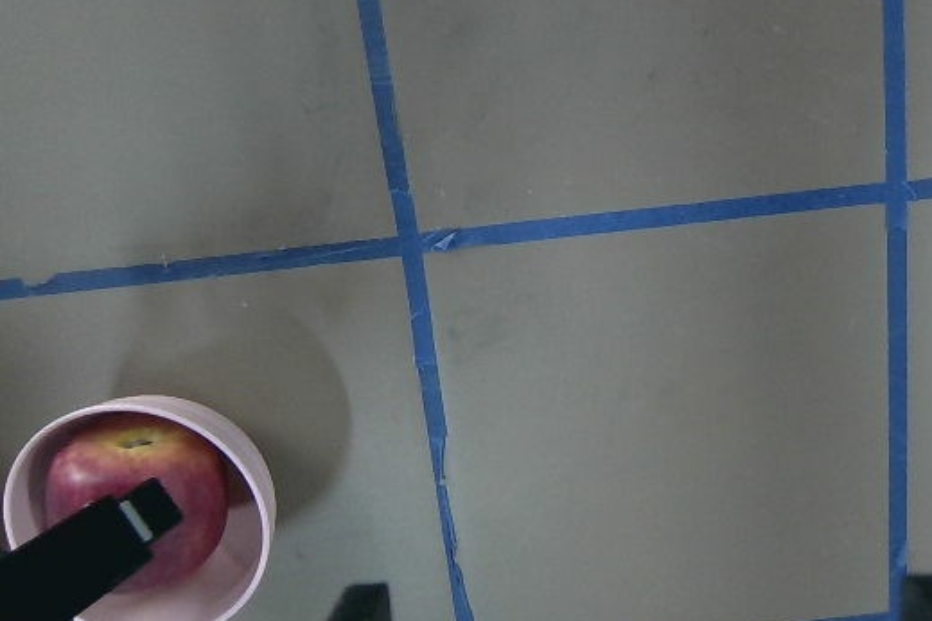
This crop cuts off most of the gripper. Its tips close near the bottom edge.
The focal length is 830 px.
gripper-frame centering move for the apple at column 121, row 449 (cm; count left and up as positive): (22, -3)
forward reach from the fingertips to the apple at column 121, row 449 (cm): 21
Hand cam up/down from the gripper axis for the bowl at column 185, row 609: down
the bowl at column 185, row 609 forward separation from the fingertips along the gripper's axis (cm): 23
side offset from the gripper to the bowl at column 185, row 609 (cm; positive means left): 21
